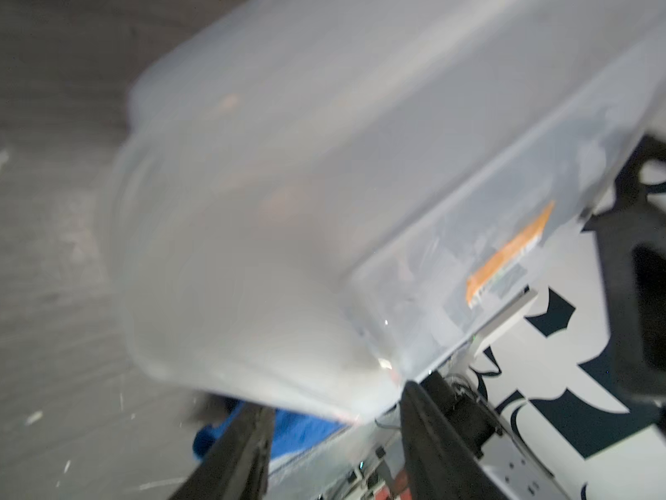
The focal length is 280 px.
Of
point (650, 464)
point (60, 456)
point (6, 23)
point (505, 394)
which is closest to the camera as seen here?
point (6, 23)

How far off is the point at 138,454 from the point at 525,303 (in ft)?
1.729

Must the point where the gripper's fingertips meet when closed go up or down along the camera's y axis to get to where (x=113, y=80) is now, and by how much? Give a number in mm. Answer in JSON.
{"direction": "up", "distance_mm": 92}

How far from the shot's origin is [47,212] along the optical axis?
8.7 cm

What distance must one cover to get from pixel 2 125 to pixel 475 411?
1.842ft

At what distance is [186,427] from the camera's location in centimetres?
20.8

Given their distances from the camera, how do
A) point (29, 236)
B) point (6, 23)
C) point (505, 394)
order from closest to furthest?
point (6, 23) < point (29, 236) < point (505, 394)

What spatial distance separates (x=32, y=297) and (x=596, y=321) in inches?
30.78

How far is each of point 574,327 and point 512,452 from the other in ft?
1.080

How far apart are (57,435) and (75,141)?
0.149m

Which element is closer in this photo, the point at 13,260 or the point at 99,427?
the point at 13,260

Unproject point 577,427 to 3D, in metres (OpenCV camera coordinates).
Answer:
(0.529, 0.360, 0.618)

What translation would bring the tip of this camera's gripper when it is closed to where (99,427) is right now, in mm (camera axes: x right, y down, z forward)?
(-130, 45, 61)

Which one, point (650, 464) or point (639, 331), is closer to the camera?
point (639, 331)

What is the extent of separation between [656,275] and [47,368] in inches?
9.35

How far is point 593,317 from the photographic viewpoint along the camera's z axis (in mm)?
557

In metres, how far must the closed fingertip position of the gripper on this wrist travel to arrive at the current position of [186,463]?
0.227

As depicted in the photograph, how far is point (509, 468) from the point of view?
15.52 inches

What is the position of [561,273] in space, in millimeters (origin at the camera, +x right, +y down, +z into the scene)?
(474, 44, 584)

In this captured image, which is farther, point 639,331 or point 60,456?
point 60,456

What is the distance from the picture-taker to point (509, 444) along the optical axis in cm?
41.2

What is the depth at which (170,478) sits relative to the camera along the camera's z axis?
24.3 centimetres

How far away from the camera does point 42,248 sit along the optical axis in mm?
92

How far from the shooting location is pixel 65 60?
2.76 inches

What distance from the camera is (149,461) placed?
0.684ft

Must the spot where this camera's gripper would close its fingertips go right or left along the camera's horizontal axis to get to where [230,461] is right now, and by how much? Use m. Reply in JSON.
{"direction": "left", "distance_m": 0.023}

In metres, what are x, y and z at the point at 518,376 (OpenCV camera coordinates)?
(0.457, 0.289, 0.699)
